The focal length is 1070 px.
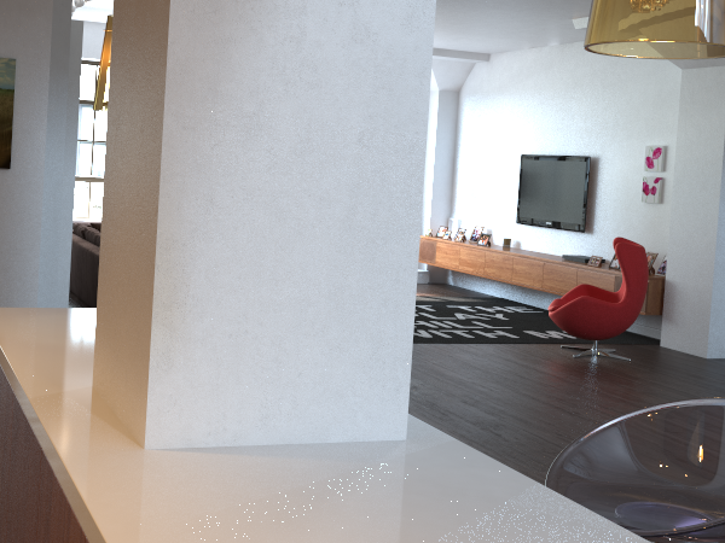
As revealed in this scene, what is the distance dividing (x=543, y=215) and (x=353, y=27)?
33.3ft

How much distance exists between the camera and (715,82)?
948 cm

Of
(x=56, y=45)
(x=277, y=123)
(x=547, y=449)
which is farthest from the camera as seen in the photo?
(x=56, y=45)

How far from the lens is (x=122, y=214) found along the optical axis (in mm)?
2467

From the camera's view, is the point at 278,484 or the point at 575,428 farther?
the point at 575,428

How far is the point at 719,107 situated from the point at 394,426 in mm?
7827

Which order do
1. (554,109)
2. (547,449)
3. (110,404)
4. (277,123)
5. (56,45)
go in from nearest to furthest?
(277,123), (110,404), (547,449), (56,45), (554,109)

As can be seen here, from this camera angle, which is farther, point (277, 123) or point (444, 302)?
point (444, 302)

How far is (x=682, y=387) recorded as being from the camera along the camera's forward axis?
319 inches

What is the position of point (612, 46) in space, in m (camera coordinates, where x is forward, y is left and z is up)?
(1.13, -0.26, 0.24)

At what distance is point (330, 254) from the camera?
2.32 meters

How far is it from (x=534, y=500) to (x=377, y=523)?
1.19 feet

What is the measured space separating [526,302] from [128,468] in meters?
10.8

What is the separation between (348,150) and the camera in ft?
7.58

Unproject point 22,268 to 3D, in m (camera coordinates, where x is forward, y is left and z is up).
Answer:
(5.84, 1.88, 0.01)

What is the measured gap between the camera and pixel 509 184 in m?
13.0

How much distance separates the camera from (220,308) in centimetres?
223

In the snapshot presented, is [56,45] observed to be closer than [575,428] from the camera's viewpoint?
No

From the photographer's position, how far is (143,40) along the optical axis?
233cm

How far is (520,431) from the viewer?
20.8 ft

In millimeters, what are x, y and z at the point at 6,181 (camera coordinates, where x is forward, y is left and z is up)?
(5745, 1949, 491)

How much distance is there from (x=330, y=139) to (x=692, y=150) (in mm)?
8070

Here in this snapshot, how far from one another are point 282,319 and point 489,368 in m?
6.14
